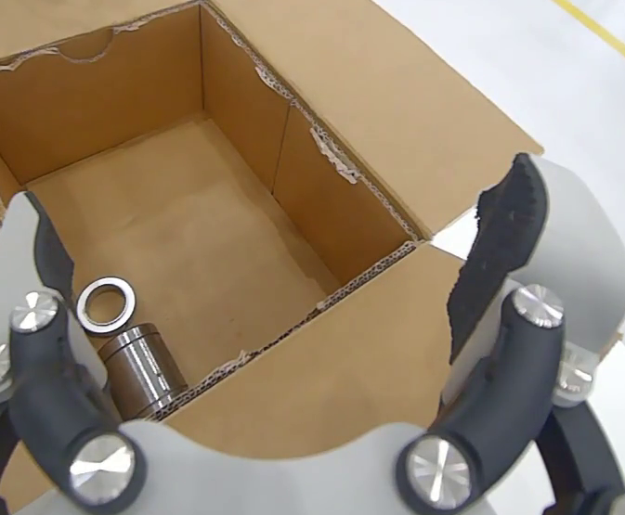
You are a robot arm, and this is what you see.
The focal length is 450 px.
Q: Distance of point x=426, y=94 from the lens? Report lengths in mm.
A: I'd say 338 millimetres.
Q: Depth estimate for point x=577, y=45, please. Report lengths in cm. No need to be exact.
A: Somewhere near 185 centimetres.
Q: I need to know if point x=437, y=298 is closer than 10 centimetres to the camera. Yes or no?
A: No.
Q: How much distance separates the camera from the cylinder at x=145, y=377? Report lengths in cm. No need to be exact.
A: 34 centimetres from the camera.
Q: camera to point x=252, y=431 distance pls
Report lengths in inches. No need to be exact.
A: It's about 9 inches away.
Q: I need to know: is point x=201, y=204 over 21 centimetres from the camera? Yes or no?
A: Yes.
